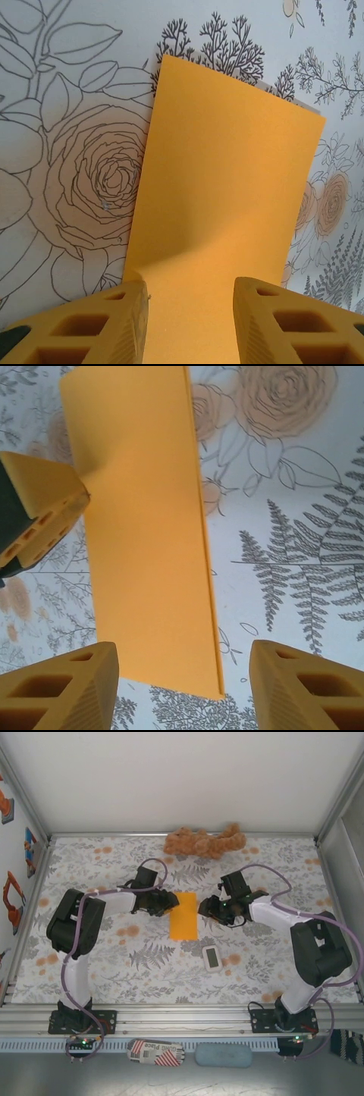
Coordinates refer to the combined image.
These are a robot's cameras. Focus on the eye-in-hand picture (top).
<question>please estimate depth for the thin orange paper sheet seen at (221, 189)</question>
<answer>4.1 inches.</answer>
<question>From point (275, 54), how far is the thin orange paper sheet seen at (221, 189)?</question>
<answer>2.1 inches.</answer>
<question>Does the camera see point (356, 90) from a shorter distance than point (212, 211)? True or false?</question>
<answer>False.</answer>
